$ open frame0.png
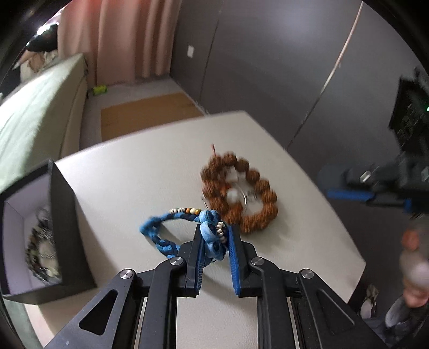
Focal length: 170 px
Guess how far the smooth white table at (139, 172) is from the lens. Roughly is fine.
roughly 18 cm
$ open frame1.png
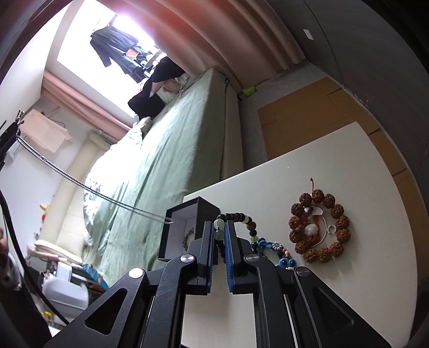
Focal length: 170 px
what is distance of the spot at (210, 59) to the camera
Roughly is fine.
roughly 119 cm
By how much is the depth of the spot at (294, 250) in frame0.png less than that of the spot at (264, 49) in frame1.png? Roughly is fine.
86 cm
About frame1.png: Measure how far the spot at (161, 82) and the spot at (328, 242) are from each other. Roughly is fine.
roughly 186 cm
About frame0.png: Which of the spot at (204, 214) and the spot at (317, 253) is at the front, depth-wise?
the spot at (204, 214)
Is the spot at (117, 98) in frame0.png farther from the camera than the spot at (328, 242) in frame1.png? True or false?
true
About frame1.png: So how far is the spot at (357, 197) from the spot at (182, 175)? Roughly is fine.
roughly 47 cm
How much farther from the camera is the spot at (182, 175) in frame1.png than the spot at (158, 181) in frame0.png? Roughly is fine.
34 cm
